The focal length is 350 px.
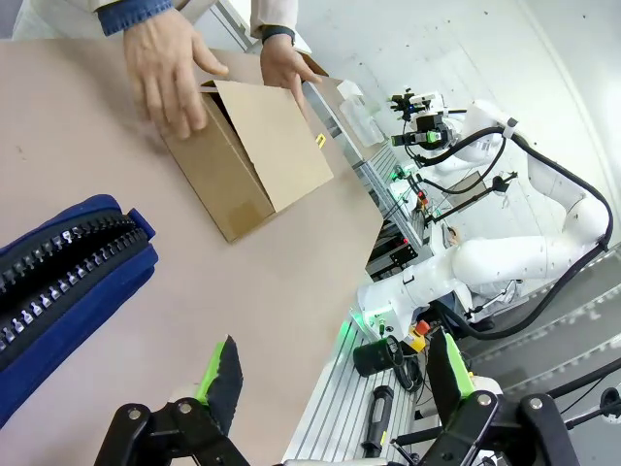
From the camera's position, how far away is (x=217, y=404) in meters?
0.107

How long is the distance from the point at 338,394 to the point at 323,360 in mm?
276

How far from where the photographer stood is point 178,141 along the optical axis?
425 millimetres

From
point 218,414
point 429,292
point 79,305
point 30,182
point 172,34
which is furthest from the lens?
point 429,292

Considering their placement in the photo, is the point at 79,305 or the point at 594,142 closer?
the point at 79,305

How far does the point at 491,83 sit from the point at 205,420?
3.470 metres

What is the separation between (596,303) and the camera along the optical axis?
251.1cm

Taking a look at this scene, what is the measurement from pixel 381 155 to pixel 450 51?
1.485m

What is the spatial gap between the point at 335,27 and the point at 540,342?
3.525 metres

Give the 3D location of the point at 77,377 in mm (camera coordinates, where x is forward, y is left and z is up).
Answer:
(225, 191, -113)

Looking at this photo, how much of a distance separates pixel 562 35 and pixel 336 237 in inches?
130.25

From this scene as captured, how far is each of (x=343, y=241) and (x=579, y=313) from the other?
3.170 meters

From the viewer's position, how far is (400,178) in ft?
7.106

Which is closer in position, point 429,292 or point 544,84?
point 429,292

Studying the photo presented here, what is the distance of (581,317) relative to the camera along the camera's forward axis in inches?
99.82

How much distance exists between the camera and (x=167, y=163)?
1.393 ft

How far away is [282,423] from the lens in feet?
1.240

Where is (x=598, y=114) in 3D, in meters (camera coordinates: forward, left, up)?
(2.430, -2.785, 1.207)

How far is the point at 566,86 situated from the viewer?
2.491 m

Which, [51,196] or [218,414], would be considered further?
[51,196]

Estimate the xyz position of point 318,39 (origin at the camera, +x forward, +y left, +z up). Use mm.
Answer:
(2941, -68, 1868)

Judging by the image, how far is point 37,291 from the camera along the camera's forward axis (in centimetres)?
15.4

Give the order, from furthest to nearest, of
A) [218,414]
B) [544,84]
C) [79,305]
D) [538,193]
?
1. [538,193]
2. [544,84]
3. [79,305]
4. [218,414]
